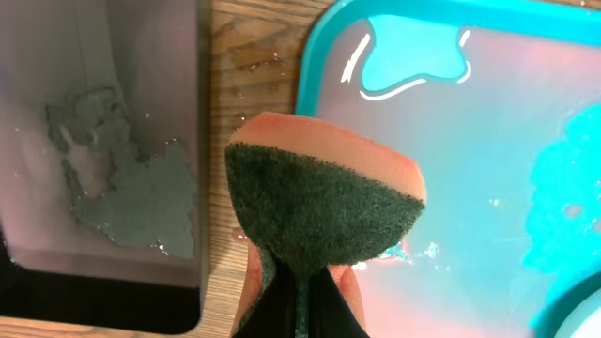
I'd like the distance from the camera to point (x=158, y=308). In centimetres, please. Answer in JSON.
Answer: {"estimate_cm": 24.6}
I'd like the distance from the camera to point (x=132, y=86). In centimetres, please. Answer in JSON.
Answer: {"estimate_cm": 20.5}
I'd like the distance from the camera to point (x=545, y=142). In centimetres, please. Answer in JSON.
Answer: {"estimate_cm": 20.6}
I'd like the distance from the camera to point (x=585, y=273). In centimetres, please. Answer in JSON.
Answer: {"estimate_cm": 24.0}
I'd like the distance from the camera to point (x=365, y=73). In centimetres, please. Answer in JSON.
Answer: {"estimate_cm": 19.6}
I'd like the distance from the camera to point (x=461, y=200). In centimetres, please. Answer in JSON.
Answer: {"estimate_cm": 22.4}
